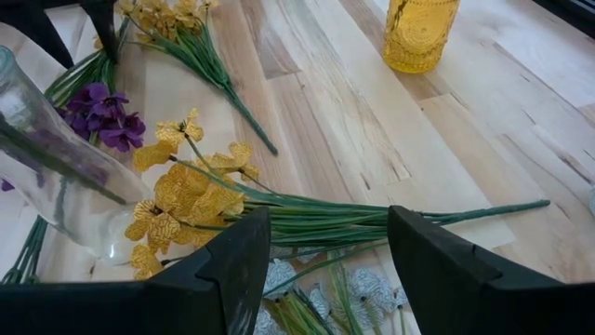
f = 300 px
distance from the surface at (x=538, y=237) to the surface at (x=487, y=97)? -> 15.0 centimeters
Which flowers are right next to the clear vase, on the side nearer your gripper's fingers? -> The yellow flowers with long green stems are lying next to the clear vase.
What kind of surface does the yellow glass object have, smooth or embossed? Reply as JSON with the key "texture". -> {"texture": "embossed"}
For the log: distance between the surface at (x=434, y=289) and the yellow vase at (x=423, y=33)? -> Around 28.7 centimeters, point to point.
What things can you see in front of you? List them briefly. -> Artificial flowers, a clear glass vase, a yellow glass, a wooden surface
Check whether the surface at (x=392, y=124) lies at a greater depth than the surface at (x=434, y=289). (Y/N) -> Y
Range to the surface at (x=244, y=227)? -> 8.5 centimeters, roughly.
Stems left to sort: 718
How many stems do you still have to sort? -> 718 stems
